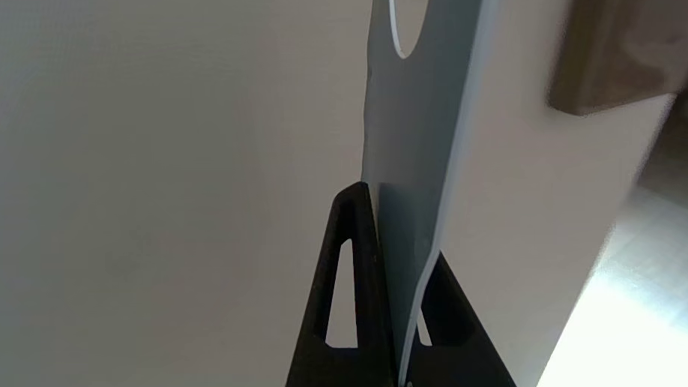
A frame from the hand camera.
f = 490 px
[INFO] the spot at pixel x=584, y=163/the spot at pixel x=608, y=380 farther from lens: the spot at pixel x=608, y=380
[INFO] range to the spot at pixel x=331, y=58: 202 millimetres
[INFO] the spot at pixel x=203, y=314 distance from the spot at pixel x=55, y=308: 75 millimetres
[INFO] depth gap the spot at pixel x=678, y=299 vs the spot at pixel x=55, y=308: 975 millimetres
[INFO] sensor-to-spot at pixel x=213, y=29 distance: 176 millimetres
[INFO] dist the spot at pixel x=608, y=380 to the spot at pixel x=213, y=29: 1181 millimetres
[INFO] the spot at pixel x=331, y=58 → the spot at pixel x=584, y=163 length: 203 millimetres
